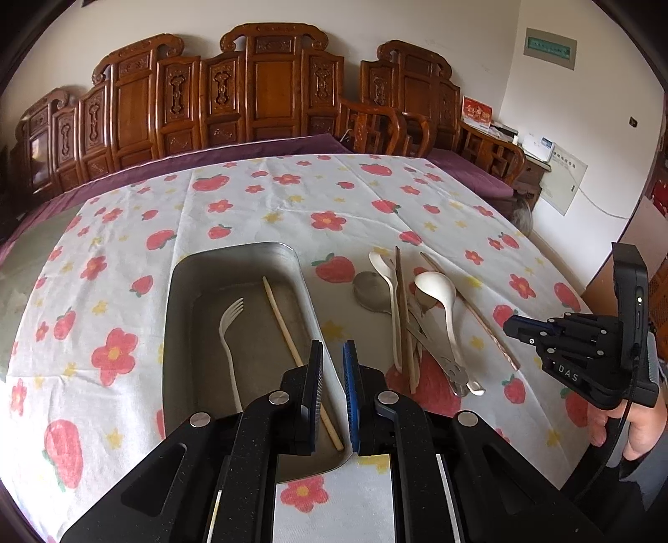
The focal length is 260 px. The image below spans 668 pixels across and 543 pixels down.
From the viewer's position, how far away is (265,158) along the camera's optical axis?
56.5cm

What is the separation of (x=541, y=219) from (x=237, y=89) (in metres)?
2.057

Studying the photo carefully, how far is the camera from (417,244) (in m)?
0.372

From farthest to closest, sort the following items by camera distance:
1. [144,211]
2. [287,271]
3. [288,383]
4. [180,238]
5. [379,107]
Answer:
1. [379,107]
2. [144,211]
3. [180,238]
4. [287,271]
5. [288,383]

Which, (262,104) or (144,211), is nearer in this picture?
(144,211)

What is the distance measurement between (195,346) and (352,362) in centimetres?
18.6

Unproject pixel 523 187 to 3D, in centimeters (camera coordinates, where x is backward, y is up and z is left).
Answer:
(-122.9, 61.9, -121.7)

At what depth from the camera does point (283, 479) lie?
149 mm

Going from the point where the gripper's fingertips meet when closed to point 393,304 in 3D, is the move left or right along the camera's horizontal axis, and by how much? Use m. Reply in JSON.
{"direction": "right", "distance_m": 0.062}

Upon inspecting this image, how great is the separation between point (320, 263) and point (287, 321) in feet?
0.317

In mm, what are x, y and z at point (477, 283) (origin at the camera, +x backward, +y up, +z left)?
(-325, 1, -205)

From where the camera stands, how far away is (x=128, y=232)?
32.8cm

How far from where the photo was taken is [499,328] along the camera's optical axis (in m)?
0.272

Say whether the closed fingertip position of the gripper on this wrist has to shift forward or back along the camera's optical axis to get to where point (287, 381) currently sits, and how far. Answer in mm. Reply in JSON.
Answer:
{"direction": "back", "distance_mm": 38}

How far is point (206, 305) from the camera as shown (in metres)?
0.251

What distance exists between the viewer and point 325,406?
19.6 centimetres

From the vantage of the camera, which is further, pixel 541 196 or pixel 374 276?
pixel 541 196

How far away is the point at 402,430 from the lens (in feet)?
0.208

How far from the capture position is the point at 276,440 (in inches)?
2.56

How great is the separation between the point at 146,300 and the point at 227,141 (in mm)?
1066

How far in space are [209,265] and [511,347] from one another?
35.5cm

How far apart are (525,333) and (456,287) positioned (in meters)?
0.133

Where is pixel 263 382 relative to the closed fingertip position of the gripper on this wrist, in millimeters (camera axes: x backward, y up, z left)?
(-74, -50, 60)

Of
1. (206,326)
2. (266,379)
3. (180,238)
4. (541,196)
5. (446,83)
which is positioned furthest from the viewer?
(541,196)

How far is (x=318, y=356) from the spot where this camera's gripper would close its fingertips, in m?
0.024

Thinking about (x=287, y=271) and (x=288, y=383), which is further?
(x=287, y=271)

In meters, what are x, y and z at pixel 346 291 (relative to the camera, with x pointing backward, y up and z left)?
(-0.290, -0.008, -0.015)
